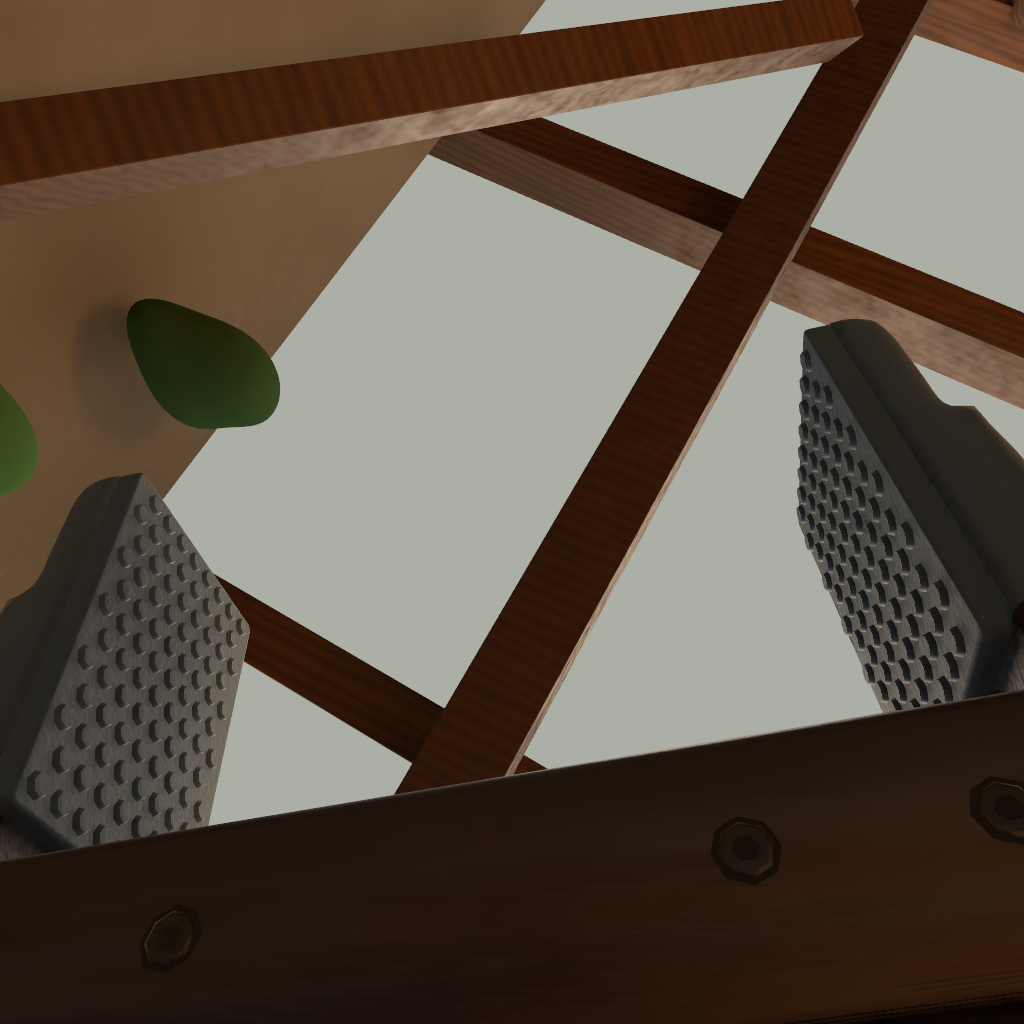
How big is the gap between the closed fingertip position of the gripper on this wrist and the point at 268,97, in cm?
97.5

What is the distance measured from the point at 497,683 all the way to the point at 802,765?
1.163 metres

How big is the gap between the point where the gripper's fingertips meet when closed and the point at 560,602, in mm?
1123

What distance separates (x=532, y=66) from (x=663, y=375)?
1.643 feet

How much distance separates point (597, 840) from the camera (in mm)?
62

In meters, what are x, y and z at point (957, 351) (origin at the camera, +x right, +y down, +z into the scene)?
(0.883, -0.318, 1.673)

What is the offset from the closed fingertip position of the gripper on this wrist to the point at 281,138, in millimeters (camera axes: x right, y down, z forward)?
(-256, -419, 820)

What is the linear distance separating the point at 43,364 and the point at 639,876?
4.283 ft

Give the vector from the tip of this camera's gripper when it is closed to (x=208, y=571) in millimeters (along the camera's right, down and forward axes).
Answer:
(-45, 12, 4)

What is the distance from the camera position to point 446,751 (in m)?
1.170

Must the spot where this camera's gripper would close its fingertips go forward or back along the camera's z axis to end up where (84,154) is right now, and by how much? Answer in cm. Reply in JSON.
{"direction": "forward", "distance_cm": 71.5}

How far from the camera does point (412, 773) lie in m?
1.161

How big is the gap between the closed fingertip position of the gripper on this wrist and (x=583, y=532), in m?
1.158

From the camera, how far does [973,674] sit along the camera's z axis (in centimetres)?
8.1

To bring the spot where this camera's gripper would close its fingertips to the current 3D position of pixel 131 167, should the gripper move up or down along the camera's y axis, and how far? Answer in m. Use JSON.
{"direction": "up", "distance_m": 0.355}

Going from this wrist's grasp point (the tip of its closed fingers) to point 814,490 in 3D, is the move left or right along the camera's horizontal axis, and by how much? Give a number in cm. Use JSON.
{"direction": "right", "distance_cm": 4.8}

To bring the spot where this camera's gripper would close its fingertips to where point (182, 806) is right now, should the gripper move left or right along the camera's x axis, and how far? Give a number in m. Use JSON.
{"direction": "left", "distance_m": 0.042}

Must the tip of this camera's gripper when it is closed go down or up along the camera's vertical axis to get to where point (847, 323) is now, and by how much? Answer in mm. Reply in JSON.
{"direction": "up", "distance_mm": 23}

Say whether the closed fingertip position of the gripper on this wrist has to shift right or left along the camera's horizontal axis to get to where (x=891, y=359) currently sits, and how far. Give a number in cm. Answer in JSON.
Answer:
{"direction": "right", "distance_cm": 5.0}

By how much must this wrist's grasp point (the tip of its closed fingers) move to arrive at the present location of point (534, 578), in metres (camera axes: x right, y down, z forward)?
(0.037, 0.101, 1.127)
